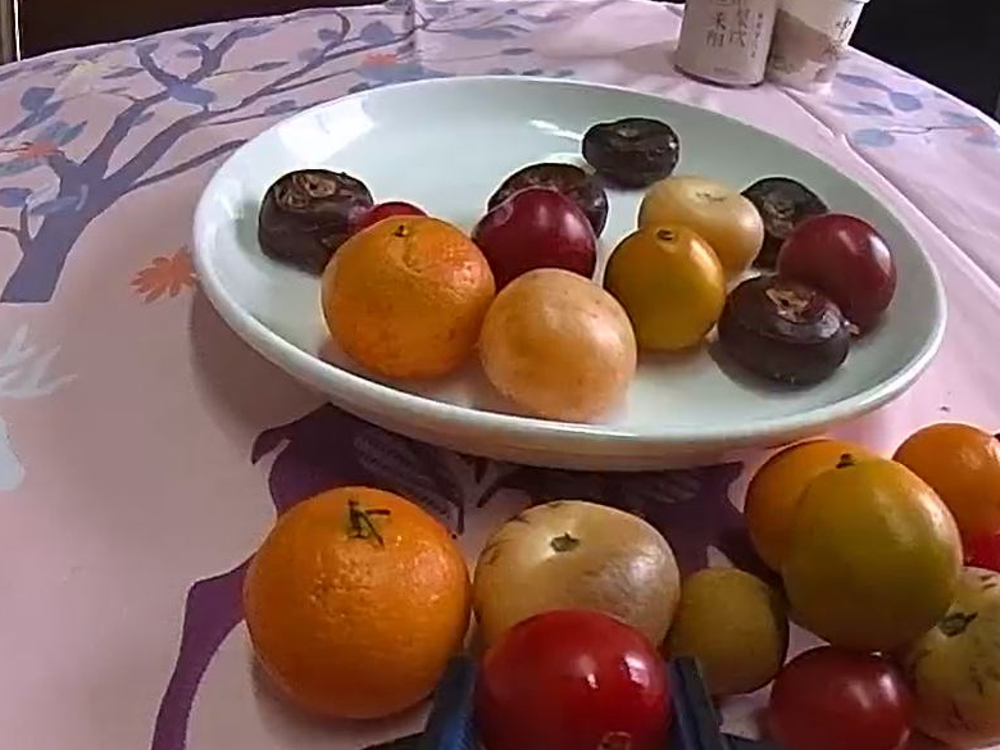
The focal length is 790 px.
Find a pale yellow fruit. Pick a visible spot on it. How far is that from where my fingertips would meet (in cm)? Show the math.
Where the fingertips would meet: pixel (566, 694), depth: about 13.1 cm
Pale yellow fruit: pixel (562, 554), depth: about 15.3 cm
Forward = object depth - fingertip depth = 15.3 - 13.1 = 2.2 cm
Right of the fingertips: about -0.1 cm
Down from the fingertips: about -2.2 cm
Distance = sqrt(forward^2 + right^2 + down^2) = sqrt(2.2^2 + (-0.1)^2 + (-2.2)^2) = 3.1 cm
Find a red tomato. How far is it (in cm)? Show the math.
Location: (576, 710)
Edges: (477, 708), (668, 708)
Apparent span = 668 - 477 = 191 px
Real span: about 2.7 cm
Depth = focal length * real span / apparent span = 790 * 2.7 / 191 = 11.2 cm
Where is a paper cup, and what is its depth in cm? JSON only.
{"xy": [818, 10], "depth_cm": 46.6}
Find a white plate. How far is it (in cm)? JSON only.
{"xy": [440, 144], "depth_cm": 31.9}
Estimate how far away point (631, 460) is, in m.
0.182
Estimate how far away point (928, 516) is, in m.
0.141
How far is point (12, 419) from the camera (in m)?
0.198
